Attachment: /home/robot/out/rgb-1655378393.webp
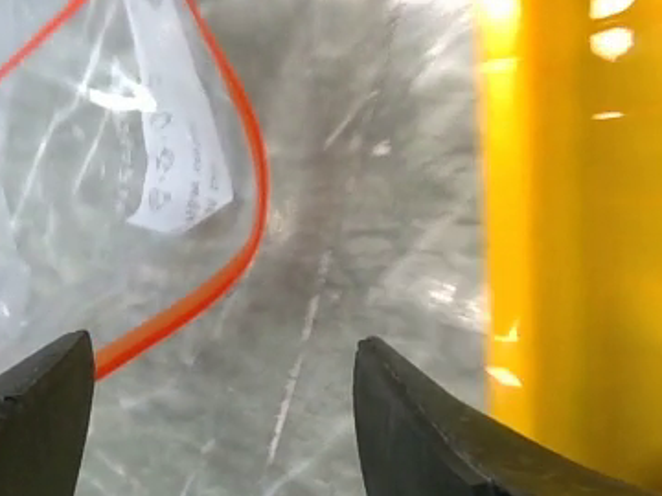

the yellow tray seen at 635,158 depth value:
23.5 centimeters
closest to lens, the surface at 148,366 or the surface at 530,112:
the surface at 530,112
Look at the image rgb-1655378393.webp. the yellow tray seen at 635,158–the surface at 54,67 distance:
26.1 centimeters
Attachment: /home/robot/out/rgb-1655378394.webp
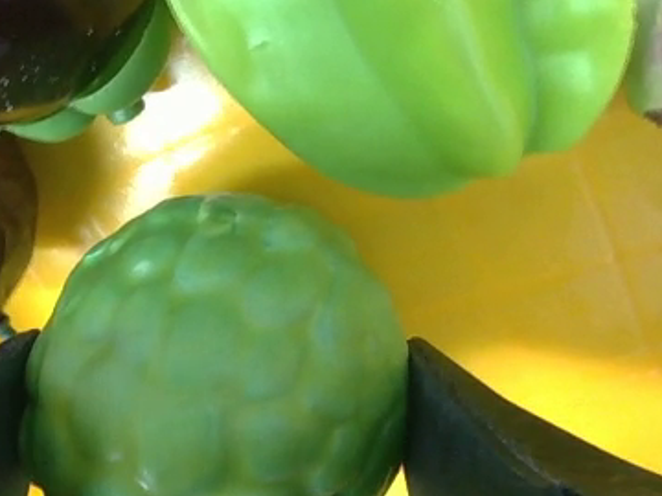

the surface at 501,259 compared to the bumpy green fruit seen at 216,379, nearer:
the bumpy green fruit seen at 216,379
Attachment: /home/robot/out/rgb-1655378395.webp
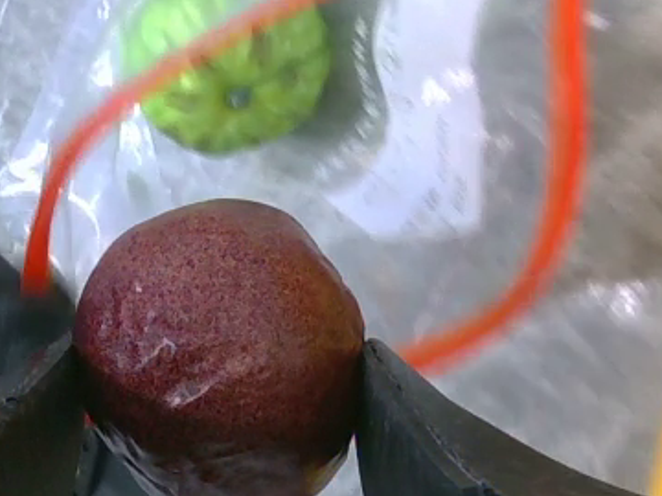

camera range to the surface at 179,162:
35.1 centimeters
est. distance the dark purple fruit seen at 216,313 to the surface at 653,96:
16.7 centimeters
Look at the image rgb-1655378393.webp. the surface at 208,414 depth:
33.3 centimeters
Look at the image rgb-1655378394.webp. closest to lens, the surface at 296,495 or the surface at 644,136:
the surface at 296,495
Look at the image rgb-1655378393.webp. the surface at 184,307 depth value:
32.6 centimeters
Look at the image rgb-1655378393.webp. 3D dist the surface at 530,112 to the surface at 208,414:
20.8 centimeters
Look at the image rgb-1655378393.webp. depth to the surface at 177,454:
34.5 centimeters
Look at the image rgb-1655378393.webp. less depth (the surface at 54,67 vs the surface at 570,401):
the surface at 570,401
